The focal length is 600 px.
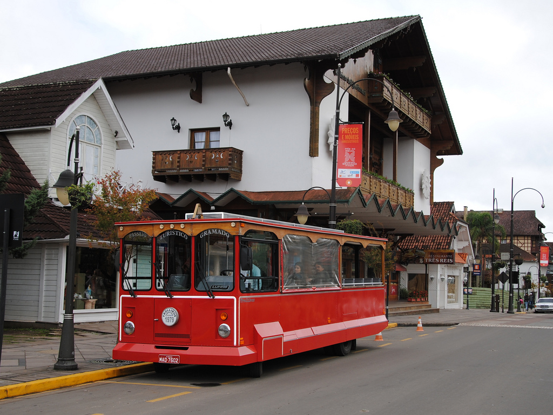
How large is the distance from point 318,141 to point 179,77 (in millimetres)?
7640

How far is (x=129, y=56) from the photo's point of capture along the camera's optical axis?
111 ft

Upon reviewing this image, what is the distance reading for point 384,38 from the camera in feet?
87.8

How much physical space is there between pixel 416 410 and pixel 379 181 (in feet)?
69.4

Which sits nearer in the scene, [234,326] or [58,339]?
[234,326]

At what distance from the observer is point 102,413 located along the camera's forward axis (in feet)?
25.6

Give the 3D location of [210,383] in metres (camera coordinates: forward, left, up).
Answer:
(10.24, 1.13, -3.02)

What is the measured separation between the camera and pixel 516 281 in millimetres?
48500

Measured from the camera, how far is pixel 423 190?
123 ft

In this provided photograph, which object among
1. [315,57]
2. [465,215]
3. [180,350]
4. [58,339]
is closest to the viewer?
[180,350]

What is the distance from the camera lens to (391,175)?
3534 cm

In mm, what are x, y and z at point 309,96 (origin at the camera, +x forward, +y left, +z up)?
(24078, -1334, 4446)

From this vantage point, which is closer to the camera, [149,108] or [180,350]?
[180,350]

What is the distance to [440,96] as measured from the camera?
35781 millimetres

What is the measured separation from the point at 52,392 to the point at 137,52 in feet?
93.5

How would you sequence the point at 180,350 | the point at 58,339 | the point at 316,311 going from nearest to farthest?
1. the point at 180,350
2. the point at 316,311
3. the point at 58,339

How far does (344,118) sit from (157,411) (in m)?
19.5

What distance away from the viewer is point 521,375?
38.0ft

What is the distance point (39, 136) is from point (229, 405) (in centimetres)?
1337

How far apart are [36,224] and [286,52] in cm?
1262

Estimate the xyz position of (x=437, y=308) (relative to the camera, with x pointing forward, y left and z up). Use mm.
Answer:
(36875, -9914, -6244)

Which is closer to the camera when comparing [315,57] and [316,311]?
[316,311]

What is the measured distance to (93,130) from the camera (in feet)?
67.7
